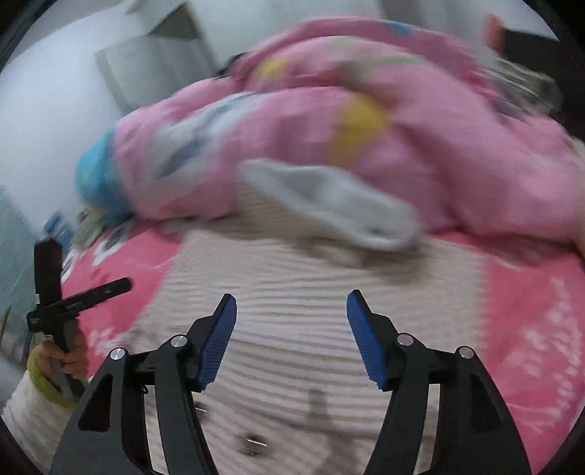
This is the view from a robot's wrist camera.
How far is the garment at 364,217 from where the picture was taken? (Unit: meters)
0.240 meters.
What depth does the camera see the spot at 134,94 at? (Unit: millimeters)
1670 millimeters.
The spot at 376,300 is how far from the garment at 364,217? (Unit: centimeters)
9.6 centimeters.
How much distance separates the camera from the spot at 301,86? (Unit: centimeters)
32.1 centimeters.
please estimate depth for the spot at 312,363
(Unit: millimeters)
209 millimeters.
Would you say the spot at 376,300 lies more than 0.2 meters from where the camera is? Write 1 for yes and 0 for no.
1
